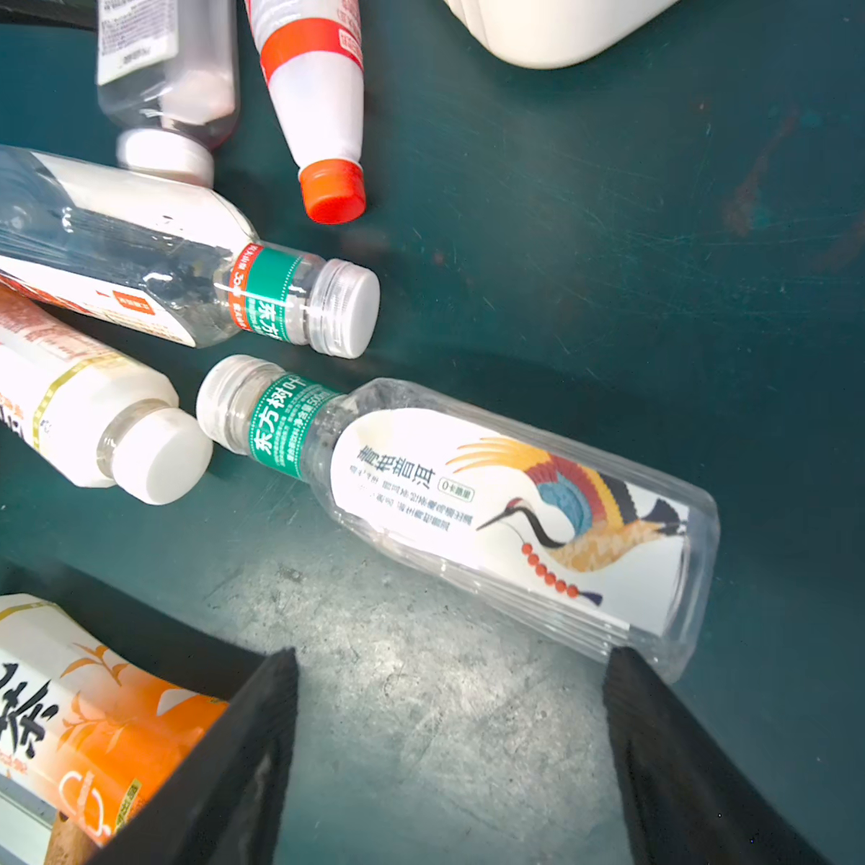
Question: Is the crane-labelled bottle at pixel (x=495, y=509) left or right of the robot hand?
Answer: To reach the crane-labelled bottle at pixel (x=495, y=509), the hand has to go right.

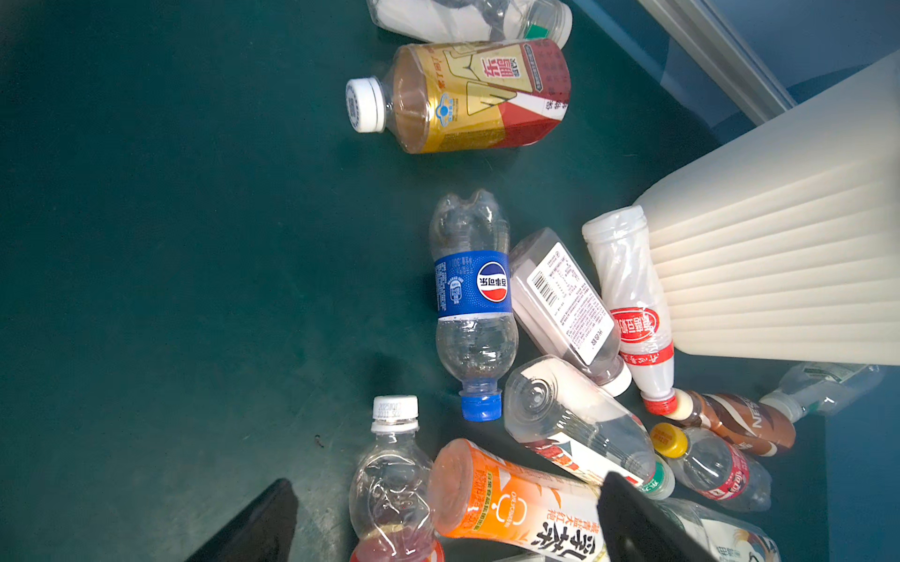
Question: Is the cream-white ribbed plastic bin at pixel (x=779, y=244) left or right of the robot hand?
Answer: To reach the cream-white ribbed plastic bin at pixel (x=779, y=244), the hand has to go right.

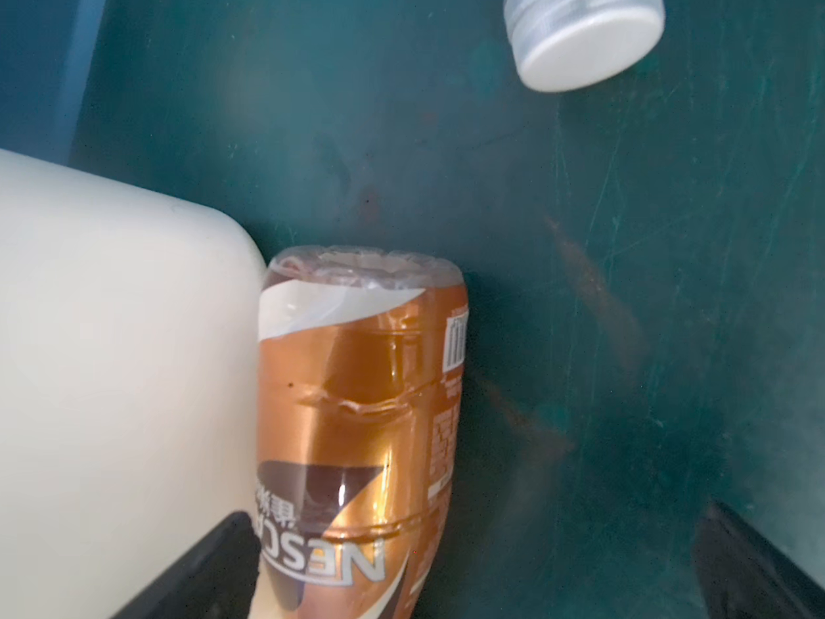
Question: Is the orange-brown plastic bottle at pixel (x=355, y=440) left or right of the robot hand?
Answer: To reach the orange-brown plastic bottle at pixel (x=355, y=440), the hand has to go left.

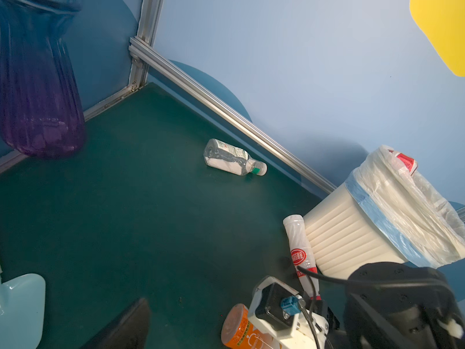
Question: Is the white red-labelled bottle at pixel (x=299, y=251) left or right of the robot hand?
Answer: To reach the white red-labelled bottle at pixel (x=299, y=251), the hand has to go right.

